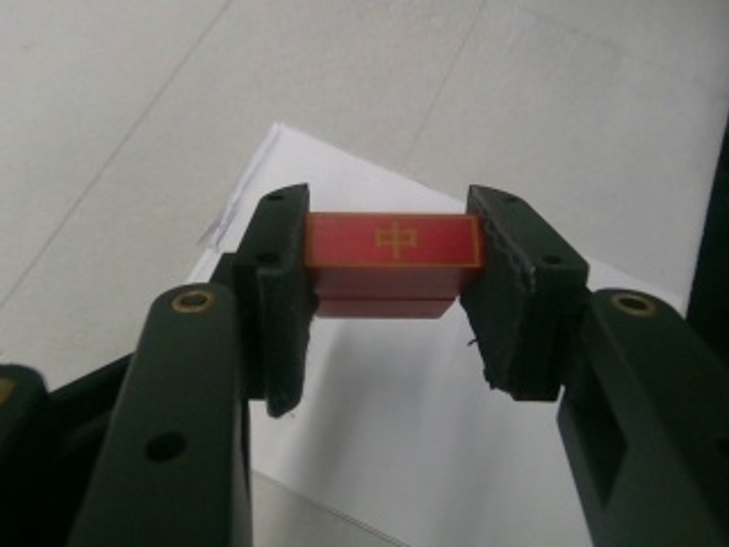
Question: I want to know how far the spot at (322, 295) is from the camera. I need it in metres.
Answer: I'd say 0.109 metres.

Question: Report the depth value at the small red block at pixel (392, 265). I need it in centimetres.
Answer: Looks like 9.7 centimetres.

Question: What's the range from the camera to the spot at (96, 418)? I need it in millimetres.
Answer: Around 70 millimetres.

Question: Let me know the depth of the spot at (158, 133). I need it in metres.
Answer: That's 0.174 metres.

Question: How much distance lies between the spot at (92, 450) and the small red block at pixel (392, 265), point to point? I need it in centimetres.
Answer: 5.9 centimetres or so.

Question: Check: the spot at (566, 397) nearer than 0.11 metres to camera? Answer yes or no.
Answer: yes

